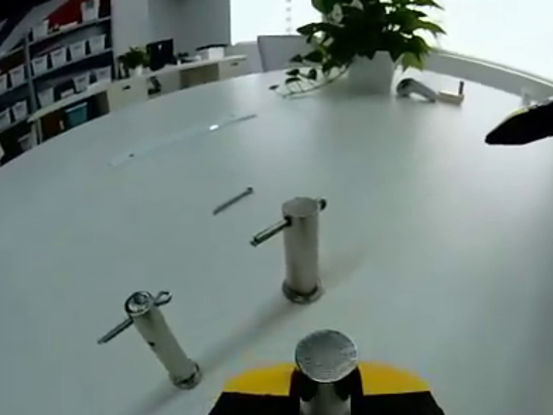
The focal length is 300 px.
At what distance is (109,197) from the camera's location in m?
0.333

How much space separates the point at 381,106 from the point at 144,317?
2.154 feet

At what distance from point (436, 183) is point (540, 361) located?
233 millimetres

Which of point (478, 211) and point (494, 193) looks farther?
point (494, 193)

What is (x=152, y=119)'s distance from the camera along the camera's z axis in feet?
2.163

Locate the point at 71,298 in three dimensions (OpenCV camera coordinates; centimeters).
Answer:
(-17.0, 6.7, 19.4)

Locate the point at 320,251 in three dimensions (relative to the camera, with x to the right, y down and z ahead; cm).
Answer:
(3.3, 3.3, 22.5)

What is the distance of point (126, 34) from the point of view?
4079 millimetres

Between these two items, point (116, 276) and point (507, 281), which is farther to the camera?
point (116, 276)

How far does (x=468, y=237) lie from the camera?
8.78 inches

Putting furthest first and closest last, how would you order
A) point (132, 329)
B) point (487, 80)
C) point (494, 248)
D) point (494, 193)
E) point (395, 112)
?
point (487, 80)
point (395, 112)
point (494, 193)
point (494, 248)
point (132, 329)

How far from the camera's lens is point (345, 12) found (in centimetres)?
72.6

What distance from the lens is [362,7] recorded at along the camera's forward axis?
0.706 m

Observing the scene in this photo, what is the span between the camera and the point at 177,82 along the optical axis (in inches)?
172.58

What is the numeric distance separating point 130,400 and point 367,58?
0.868m

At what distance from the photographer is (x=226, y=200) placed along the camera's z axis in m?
0.299

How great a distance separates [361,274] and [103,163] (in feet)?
1.457

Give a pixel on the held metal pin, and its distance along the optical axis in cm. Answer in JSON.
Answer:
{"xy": [327, 361], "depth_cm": 8.5}
